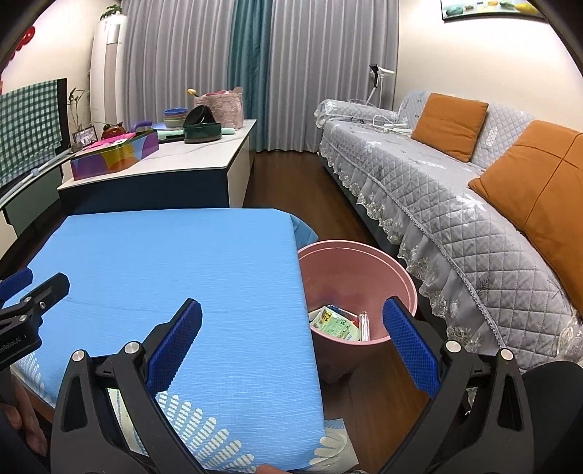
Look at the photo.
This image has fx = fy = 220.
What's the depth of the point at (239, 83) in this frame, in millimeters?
approx. 1722 mm
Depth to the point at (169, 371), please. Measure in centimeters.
approx. 6.8 cm
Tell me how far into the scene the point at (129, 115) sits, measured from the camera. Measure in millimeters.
approx. 1652 mm
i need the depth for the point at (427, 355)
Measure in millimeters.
approx. 63 mm
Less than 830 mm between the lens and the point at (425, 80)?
no
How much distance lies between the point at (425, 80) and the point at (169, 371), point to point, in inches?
approx. 85.7 in
